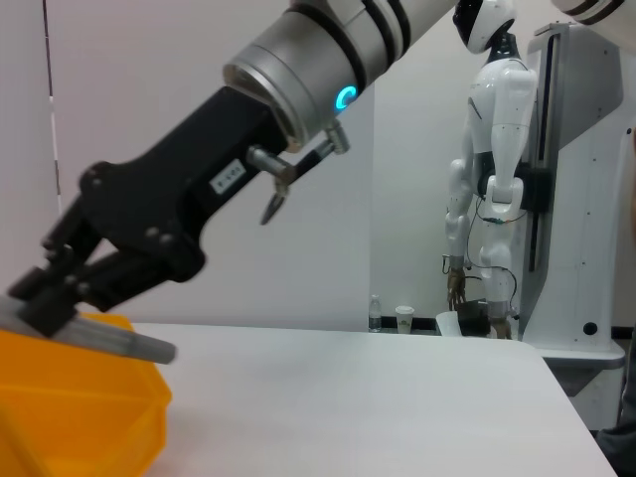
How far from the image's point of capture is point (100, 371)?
0.45 metres

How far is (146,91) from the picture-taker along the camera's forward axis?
0.75 m

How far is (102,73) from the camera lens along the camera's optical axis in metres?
0.75

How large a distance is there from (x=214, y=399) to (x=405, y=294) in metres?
2.28

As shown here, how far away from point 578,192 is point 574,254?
0.20 metres

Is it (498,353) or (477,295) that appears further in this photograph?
(477,295)

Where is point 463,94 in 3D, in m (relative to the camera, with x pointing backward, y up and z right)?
(-2.558, 0.615, 0.642)

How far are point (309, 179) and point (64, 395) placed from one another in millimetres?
399

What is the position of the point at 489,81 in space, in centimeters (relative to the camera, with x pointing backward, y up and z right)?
(-190.2, 49.7, 55.7)

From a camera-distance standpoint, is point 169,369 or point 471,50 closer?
point 169,369

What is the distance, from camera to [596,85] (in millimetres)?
1837

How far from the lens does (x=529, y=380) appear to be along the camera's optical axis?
62.9 centimetres

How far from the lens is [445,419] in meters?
0.55

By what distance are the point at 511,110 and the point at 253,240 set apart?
4.084ft

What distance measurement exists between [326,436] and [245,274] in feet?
1.02

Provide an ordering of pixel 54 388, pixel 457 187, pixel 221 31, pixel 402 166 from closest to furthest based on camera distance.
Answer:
pixel 54 388
pixel 221 31
pixel 457 187
pixel 402 166

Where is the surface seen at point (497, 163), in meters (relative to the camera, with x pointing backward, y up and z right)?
(-1.817, 0.232, 0.557)

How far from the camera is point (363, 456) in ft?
1.60

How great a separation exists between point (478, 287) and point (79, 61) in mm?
1951

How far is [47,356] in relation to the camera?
0.46 meters

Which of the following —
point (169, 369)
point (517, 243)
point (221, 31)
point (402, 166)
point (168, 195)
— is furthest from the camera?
point (402, 166)

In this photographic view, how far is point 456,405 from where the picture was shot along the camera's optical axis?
57.2 centimetres
